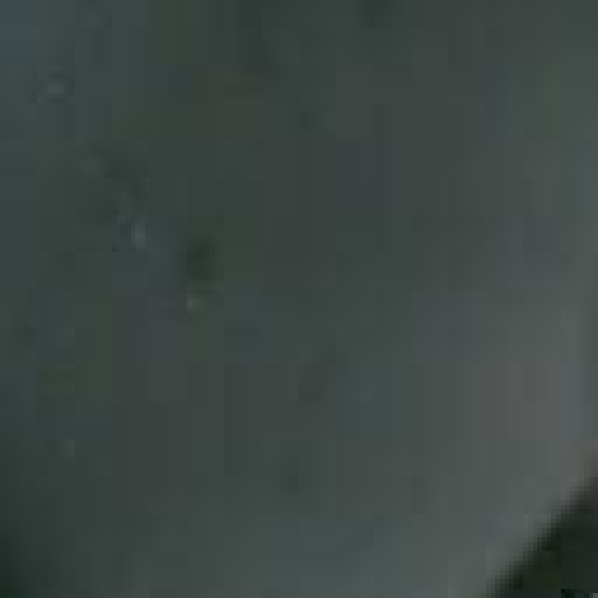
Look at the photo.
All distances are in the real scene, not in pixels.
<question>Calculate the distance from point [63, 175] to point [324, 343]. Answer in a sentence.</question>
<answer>The distance is about 70 mm.</answer>
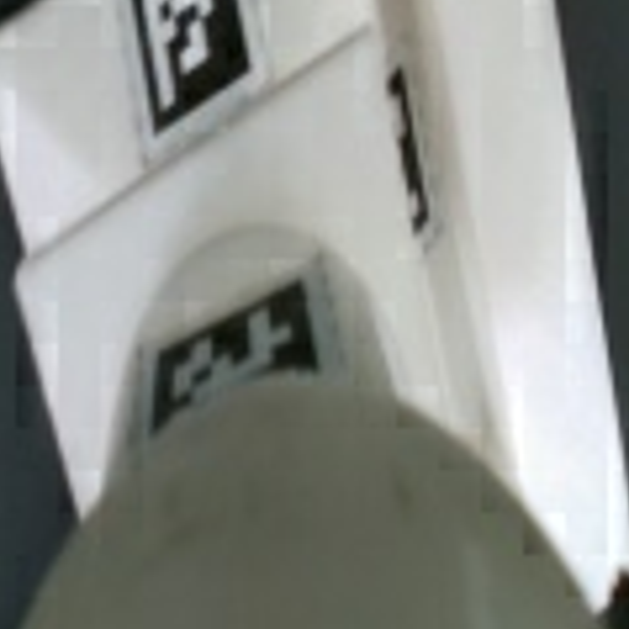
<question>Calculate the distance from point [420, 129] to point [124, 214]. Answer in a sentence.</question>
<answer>The distance is about 75 mm.</answer>
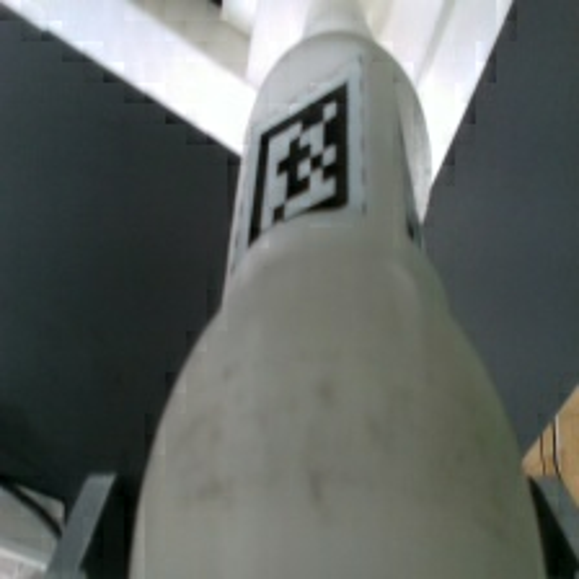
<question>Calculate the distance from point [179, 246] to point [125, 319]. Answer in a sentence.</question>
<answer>The distance is about 56 mm.</answer>
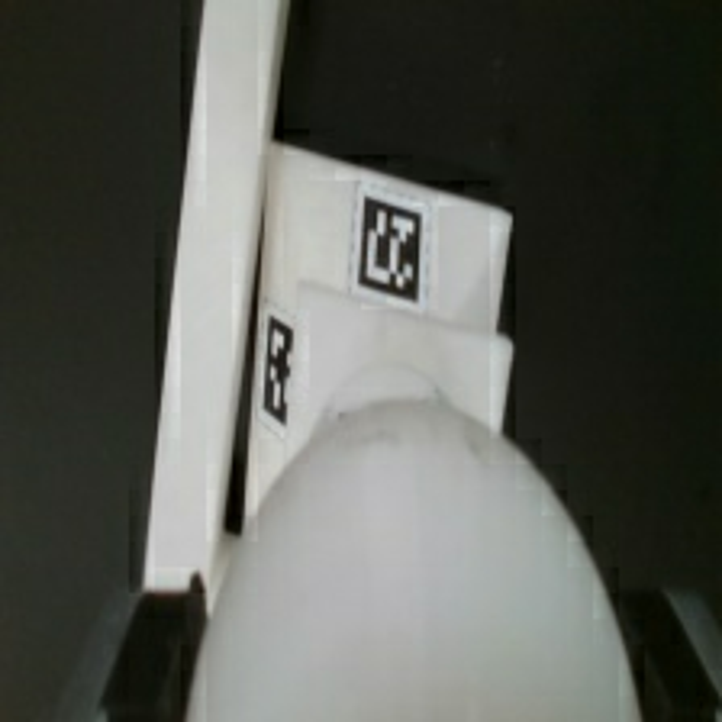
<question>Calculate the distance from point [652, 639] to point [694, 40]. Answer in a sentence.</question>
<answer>The distance is about 157 mm.</answer>
